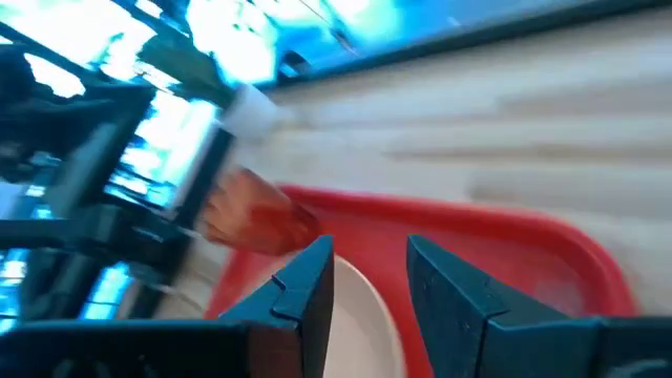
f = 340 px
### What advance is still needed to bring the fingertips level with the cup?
9.4 in

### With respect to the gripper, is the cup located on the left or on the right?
left

